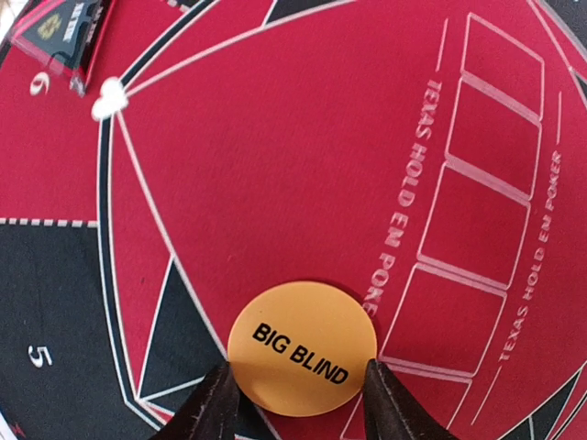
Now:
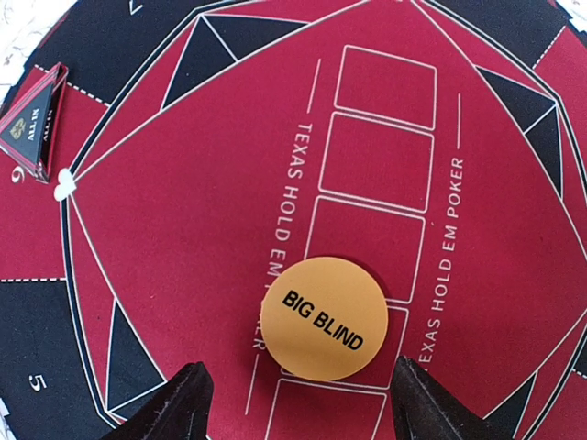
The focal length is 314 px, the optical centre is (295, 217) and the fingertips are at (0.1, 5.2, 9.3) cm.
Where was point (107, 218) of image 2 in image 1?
[173, 147]
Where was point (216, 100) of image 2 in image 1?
[338, 29]
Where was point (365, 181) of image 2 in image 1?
[486, 155]
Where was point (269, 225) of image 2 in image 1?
[393, 184]
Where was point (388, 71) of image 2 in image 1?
[506, 50]
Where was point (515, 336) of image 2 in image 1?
[573, 333]
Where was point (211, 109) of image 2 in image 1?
[330, 38]
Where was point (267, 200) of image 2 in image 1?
[393, 155]
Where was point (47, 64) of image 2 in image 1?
out of view
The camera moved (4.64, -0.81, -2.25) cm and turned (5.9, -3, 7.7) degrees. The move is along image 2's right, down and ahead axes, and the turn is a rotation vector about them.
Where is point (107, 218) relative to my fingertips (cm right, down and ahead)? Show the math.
Match in image 1: (173, 147)
Lens distortion: too large to triangulate
Depth ≈ 12.3 cm
Right of the camera ≈ -8.4 cm
Down from the camera ≈ 0.0 cm
From the fingertips = (right, down, depth) - fingertips = (-8.4, 0.0, 12.3) - (0.1, 5.2, 9.3) = (-8.5, -5.2, 3.0) cm
Between the fingers? no
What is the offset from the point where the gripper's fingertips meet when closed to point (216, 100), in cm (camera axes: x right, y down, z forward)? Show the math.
Match in image 1: (338, 29)
Lens distortion: large, but it mostly cancels out here
Without the rotation = (338, 29) rotated by (-5.9, 3, -7.7) degrees = (330, 65)
Disparity in x = 330 - 216 = 114 px
Pixels from centre = 330 - 295 = 35 px
Depth = (focal length * move right - pixels from centre * move ahead) / disparity = (314 * 4.64 - 35 * (-2.25)) / 114 = (1456.96 - (-78.75)) / 114 = 1535.71 / 114 = 13.5 cm
Right of the camera ≈ -3.6 cm
Down from the camera ≈ -5.4 cm
From the fingertips = (right, down, depth) - fingertips = (-3.6, -5.4, 13.5) - (0.1, 5.2, 9.3) = (-3.7, -10.6, 4.2) cm
Between the fingers? no
